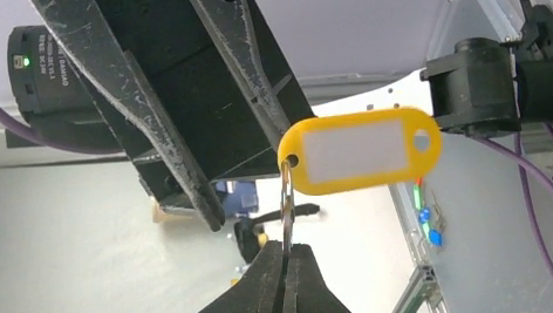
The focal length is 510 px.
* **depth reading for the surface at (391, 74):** 86.4 centimeters.
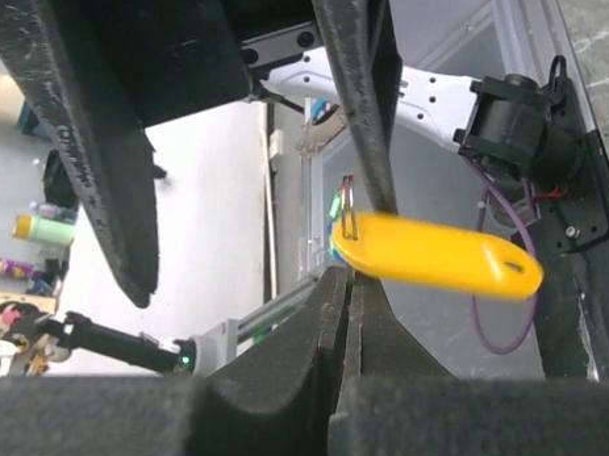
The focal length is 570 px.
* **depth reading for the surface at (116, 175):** 14.8 centimeters.
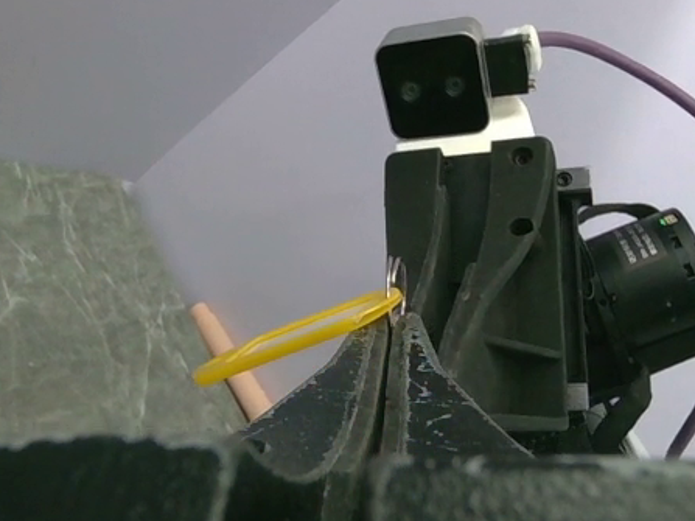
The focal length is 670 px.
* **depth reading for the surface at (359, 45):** 89.1 centimeters.
